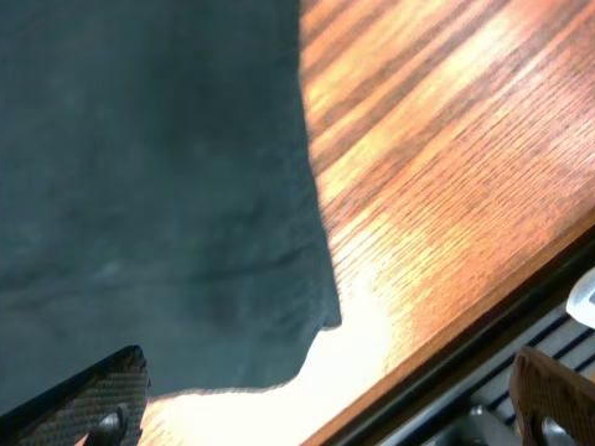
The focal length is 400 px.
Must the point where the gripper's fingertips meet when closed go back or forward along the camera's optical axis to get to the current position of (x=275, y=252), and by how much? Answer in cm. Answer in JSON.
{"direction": "forward", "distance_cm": 4.5}

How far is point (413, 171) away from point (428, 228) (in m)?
0.03

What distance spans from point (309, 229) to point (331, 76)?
5.0cm

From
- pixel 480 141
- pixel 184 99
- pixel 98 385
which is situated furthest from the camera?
pixel 480 141

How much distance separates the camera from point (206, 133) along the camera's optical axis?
0.386 ft

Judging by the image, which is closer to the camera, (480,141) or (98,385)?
(98,385)

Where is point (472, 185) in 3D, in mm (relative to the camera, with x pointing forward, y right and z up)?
(142, 64, 14)

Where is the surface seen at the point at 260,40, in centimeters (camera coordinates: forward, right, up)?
(10.9, -1.0, 4.9)

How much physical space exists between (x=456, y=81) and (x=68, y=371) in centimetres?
16.4

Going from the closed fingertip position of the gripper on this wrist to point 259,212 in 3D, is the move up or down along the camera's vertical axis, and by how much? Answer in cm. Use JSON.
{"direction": "up", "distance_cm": 3.7}

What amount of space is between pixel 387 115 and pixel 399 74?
0.01m

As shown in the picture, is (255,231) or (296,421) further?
(296,421)

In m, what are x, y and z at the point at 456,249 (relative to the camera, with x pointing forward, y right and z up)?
(0.154, 0.063, -0.011)

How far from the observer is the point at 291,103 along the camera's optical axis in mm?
118

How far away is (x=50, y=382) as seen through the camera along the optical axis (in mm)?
149

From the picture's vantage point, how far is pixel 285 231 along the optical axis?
13.7 cm

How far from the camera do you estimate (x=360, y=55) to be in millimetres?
114

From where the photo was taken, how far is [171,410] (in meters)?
0.17

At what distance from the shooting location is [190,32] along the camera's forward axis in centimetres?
10.5

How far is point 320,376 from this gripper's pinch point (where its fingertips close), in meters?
0.08

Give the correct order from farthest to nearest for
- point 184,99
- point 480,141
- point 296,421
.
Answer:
point 296,421 → point 480,141 → point 184,99

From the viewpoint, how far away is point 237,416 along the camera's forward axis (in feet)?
0.57

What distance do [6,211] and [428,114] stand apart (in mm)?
127

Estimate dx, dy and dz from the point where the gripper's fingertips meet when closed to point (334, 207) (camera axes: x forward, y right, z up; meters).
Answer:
(0.041, 0.005, 0.039)

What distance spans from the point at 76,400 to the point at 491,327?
0.17m

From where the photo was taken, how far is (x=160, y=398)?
16.2cm
